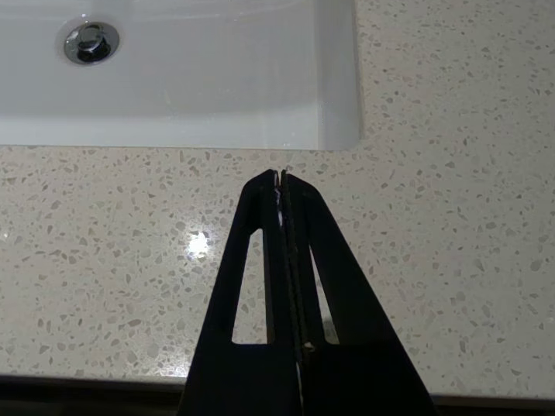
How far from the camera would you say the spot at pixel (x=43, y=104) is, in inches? 17.3 inches.
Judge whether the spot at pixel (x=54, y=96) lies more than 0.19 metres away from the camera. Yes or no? Yes.
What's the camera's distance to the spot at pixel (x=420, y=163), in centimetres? 23.6 centimetres.
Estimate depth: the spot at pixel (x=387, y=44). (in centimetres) 27.3 centimetres.
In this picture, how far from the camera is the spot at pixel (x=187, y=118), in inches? 16.7 inches.
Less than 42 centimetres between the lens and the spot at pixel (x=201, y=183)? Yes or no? Yes.
